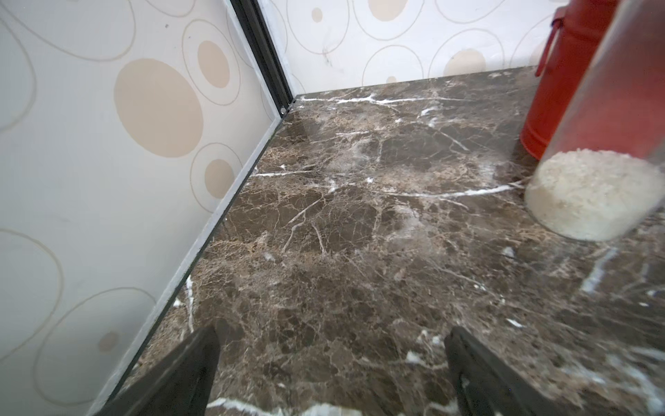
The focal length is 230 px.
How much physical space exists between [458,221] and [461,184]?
0.041 metres

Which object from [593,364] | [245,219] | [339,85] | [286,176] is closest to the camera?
[593,364]

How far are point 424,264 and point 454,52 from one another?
34.1cm

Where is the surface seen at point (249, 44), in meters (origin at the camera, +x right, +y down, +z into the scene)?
(-0.137, -0.263, 0.400)

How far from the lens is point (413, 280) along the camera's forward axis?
0.186 m

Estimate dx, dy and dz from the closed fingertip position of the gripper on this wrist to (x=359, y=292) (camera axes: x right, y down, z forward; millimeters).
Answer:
(24, 15, 96)

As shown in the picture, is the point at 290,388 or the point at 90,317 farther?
the point at 90,317

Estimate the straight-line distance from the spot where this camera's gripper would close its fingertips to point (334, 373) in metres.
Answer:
0.089

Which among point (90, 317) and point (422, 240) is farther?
point (90, 317)

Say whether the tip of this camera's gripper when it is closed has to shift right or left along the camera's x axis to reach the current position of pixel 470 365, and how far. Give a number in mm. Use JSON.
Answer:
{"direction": "right", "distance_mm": 48}

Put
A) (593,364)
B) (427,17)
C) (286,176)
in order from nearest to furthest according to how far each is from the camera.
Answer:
(593,364)
(286,176)
(427,17)

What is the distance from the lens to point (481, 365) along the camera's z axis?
0.073m

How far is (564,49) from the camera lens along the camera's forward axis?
6.64 inches

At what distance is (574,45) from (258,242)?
0.297 m

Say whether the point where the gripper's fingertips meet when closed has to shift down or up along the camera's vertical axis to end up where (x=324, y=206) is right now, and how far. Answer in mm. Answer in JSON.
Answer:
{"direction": "up", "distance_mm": 52}

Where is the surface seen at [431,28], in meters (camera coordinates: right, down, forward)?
(0.153, -0.254, 0.352)

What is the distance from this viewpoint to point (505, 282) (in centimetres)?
16.9

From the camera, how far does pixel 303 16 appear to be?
0.382m

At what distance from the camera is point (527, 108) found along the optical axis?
0.869 feet

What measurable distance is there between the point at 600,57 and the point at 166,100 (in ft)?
1.267

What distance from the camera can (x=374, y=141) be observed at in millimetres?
301

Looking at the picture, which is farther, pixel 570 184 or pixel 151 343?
pixel 151 343

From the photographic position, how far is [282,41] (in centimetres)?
41.8

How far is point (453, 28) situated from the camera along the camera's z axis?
0.346 m

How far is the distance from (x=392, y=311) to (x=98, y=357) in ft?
0.985

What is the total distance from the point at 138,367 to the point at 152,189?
0.573ft

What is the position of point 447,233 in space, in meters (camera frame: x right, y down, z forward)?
(0.102, 0.021, 0.202)
